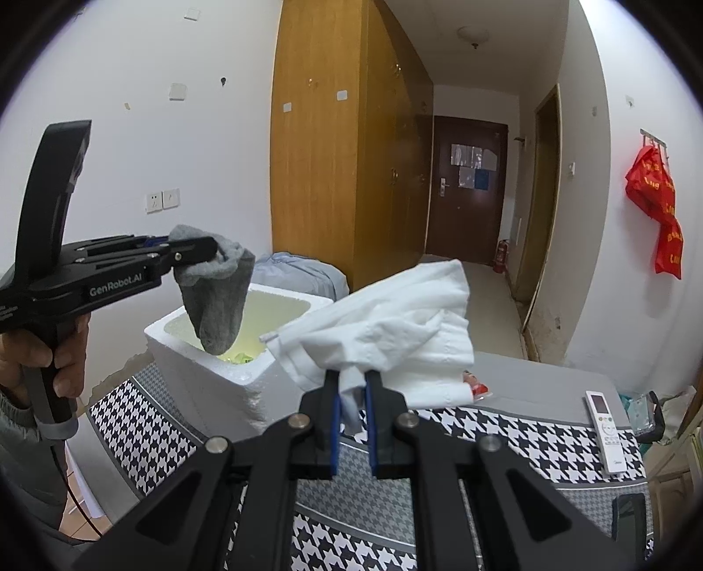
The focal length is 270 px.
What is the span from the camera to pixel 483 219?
327.8 centimetres

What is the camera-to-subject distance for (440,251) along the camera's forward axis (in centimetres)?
372.0

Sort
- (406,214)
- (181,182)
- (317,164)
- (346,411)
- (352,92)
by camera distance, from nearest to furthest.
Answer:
1. (346,411)
2. (181,182)
3. (352,92)
4. (317,164)
5. (406,214)

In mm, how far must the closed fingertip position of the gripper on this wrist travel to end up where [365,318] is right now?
28

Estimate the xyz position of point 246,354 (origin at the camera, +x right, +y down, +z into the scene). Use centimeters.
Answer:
(-17.1, 9.0, 40.8)

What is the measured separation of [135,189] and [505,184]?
12.528 feet

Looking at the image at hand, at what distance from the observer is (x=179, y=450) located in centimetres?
26.9

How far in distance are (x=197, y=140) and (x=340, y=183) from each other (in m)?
0.796

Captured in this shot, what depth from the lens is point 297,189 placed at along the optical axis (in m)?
1.475

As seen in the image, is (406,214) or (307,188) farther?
(406,214)

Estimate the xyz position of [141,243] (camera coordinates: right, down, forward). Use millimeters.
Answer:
(-164, -43, 159)

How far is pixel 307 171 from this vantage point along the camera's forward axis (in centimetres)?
140.2

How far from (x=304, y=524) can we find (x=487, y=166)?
3.883 metres

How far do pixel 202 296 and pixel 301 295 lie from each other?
14.3 cm

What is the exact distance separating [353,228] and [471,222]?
2.626m

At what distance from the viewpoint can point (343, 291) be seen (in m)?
1.517

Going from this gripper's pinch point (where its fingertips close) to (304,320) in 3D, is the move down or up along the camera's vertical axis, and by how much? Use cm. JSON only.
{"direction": "up", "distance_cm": 2.5}

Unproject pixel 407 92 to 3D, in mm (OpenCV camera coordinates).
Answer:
(492, -1819, 1823)

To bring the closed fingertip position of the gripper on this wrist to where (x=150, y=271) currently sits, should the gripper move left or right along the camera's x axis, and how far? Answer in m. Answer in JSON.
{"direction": "left", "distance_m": 0.113}

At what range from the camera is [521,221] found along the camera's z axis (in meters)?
2.516

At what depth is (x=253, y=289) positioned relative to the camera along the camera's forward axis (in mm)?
364

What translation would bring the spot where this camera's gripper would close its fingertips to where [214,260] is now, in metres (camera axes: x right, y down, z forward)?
(-0.107, -0.066, 0.057)

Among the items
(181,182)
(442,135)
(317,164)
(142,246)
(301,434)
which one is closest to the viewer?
(301,434)

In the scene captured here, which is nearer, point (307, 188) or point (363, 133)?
point (363, 133)

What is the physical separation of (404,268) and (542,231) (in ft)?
4.977

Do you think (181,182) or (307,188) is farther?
(307,188)

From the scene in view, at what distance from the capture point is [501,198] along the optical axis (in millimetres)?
3048
